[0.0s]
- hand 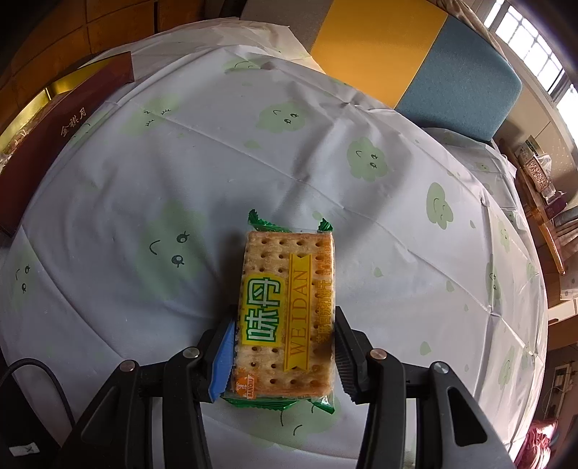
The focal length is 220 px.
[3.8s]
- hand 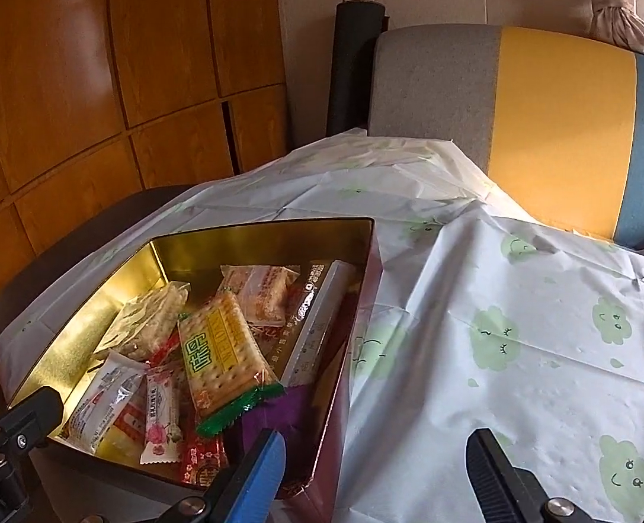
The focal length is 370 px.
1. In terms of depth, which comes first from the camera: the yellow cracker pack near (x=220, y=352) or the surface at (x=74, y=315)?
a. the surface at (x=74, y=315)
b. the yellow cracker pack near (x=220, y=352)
b
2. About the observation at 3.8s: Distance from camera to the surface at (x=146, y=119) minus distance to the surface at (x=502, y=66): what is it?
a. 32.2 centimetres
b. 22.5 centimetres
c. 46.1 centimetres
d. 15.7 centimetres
d
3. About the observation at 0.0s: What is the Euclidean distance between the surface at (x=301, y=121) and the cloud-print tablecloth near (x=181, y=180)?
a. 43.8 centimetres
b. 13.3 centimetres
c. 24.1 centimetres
b
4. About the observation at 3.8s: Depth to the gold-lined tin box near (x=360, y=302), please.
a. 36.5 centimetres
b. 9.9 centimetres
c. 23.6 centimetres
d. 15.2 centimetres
c
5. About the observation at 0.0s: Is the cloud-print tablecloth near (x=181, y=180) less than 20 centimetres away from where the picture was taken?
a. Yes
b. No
a
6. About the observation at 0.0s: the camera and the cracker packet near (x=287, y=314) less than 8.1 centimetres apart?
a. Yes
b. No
b
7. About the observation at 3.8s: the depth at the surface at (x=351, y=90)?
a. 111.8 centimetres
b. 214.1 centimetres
a
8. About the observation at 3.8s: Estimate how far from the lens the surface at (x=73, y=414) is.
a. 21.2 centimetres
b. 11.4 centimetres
a
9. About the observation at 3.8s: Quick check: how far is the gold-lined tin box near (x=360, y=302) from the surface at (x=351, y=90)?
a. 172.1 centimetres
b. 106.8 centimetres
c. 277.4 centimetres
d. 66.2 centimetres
b
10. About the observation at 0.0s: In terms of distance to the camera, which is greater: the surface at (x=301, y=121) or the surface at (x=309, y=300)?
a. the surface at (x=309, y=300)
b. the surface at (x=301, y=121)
b
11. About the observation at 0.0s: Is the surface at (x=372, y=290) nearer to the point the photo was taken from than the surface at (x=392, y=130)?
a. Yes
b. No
a
